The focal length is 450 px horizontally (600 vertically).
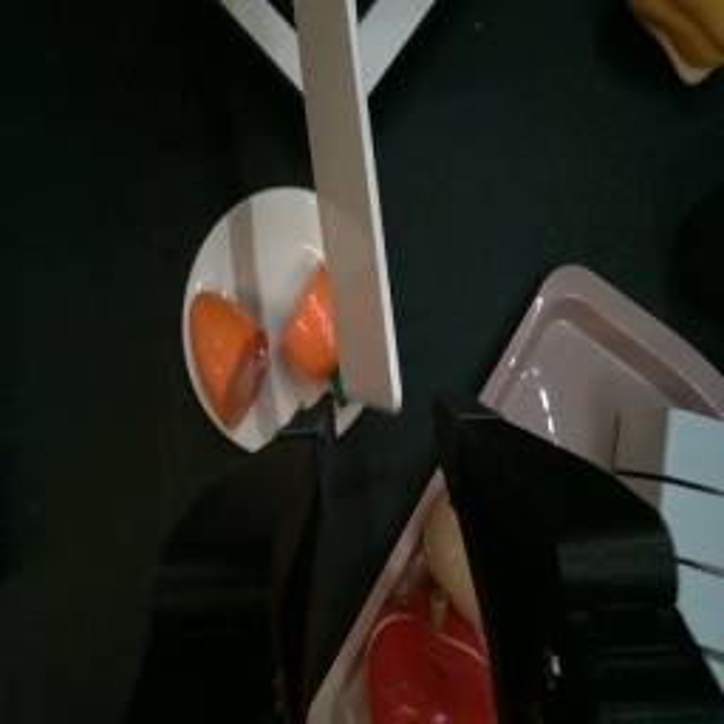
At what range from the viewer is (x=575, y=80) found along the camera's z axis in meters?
0.269

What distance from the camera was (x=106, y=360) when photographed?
0.860 ft

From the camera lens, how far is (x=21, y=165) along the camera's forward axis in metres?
0.282

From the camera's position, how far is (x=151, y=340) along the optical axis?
26.2 centimetres

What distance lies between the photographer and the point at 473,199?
0.265 metres

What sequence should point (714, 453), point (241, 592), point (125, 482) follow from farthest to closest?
point (125, 482) > point (714, 453) > point (241, 592)

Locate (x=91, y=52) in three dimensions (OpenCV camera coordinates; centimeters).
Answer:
(-17.7, -15.3, 28.8)

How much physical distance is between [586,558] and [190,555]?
2.52 inches

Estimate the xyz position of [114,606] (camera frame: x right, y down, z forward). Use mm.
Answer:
(-137, 101, 243)

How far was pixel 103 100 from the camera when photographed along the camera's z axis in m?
0.284

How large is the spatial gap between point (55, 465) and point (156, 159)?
0.150 m

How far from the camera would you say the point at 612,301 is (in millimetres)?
245

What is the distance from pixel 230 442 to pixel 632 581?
0.216 metres

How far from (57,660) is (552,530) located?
0.916 feet

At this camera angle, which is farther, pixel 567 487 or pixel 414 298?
pixel 414 298

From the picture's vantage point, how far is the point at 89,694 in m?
0.238

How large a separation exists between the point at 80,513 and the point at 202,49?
226 millimetres

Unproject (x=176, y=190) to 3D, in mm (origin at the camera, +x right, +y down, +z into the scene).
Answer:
(-114, -80, 273)

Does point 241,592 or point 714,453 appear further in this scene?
point 714,453

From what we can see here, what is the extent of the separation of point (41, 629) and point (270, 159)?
240 mm

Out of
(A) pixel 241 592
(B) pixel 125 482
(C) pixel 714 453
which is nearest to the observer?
(A) pixel 241 592

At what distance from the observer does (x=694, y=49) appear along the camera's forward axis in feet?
0.795
